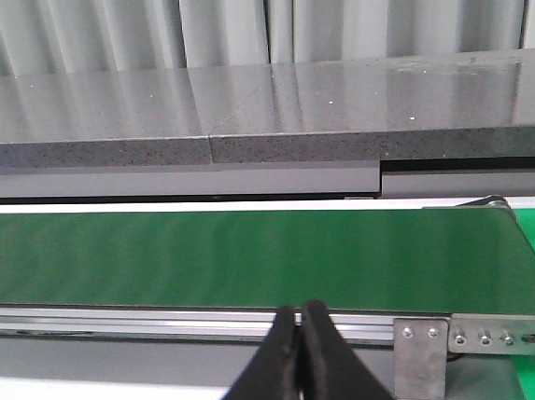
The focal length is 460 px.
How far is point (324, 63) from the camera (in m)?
1.079
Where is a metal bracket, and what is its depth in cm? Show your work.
Location: (420, 337)
Opposite edges: (394, 358), (445, 358)
Apparent size = 445 − 394 = 51 px
True size ≈ 3.2 cm
Depth = focal length × true size / apparent size = 460 × 3.2 / 51 = 28.9 cm
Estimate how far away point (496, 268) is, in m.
0.328
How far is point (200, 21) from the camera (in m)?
1.184
